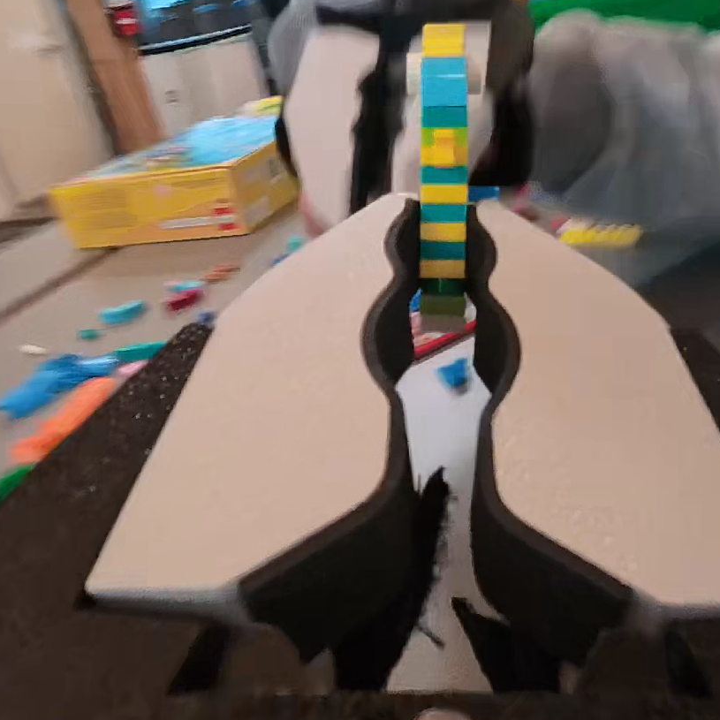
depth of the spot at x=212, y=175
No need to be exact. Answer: Its depth is about 58 cm.
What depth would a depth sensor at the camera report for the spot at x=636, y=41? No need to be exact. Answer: 30 cm, roughly.
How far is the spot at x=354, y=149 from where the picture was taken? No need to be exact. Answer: The spot at x=354, y=149 sits about 19 cm away.
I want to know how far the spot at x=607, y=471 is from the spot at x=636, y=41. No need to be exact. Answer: About 30 cm, straight-line.
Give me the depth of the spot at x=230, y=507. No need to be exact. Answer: Around 8 cm.
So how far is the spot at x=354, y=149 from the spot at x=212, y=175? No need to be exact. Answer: Around 42 cm.
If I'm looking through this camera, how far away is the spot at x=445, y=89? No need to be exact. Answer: 11 cm from the camera.
